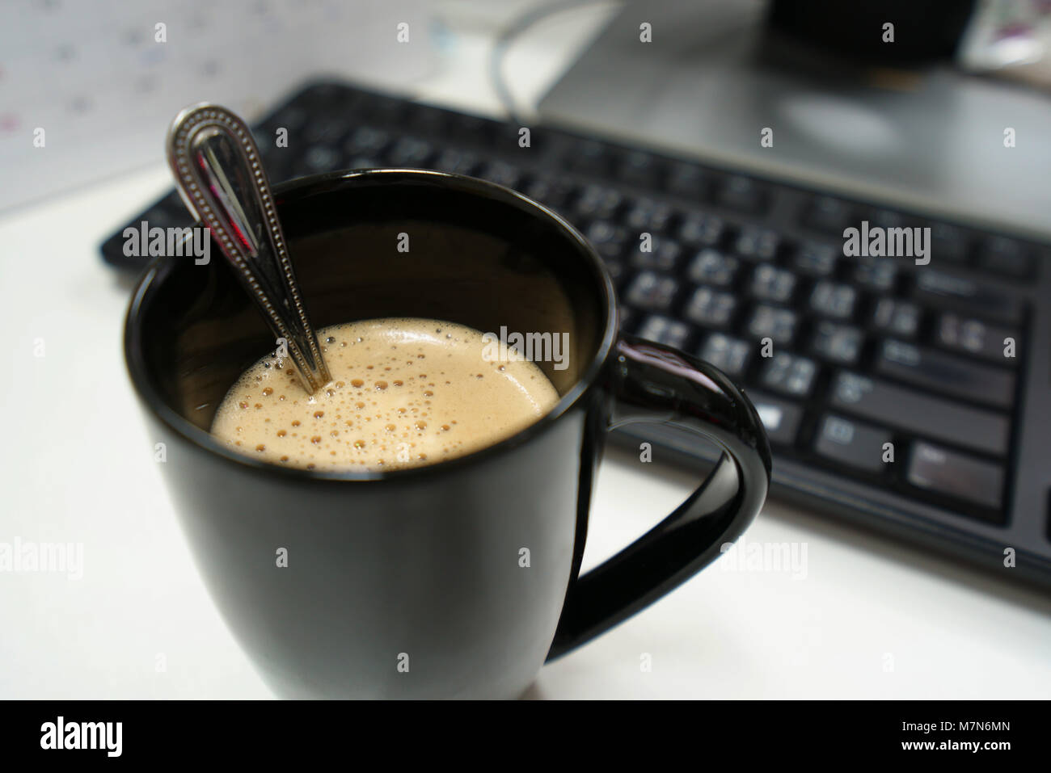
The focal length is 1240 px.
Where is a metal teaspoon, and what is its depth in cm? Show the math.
Location: (242, 223)
Opposite edges: (188, 107), (321, 387)
Span in pixels = √((321 − 188)² + (387 − 107)²) = 310 px
Actual span ≈ 5.7 cm
Distance = focal length × actual span / span in pixels = 1240 × 5.7 / 310 = 22.8 cm
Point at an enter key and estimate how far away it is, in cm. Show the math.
Location: (946, 373)
Opposite edges: (879, 354), (1013, 392)
Span in pixels = √((1013 − 879)² + (392 − 354)²) = 139 px
Actual span ≈ 3.8 cm
Distance = focal length × actual span / span in pixels = 1240 × 3.8 / 139 = 33.9 cm
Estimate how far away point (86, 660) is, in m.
0.282
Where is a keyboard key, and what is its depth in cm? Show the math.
Location: (922, 413)
Opposite edges: (833, 387), (1008, 437)
Span in pixels = √((1008 − 833)² + (437 − 387)²) = 182 px
Actual span ≈ 4.7 cm
Distance = focal length × actual span / span in pixels = 1240 × 4.7 / 182 = 32.0 cm
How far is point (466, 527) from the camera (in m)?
0.212
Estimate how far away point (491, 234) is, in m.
0.258
